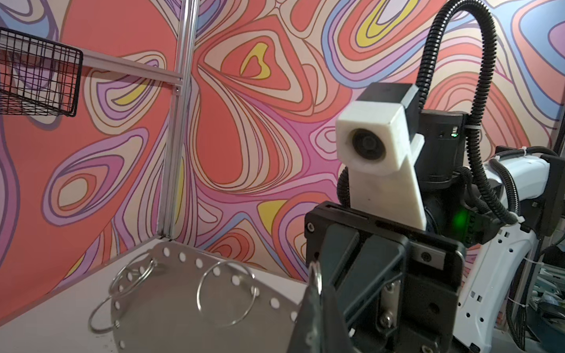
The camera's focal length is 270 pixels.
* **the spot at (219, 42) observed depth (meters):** 0.777
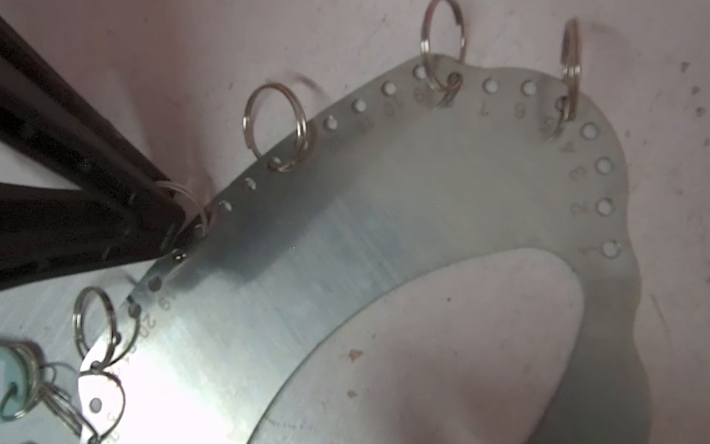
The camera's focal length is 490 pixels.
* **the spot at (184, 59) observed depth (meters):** 0.153
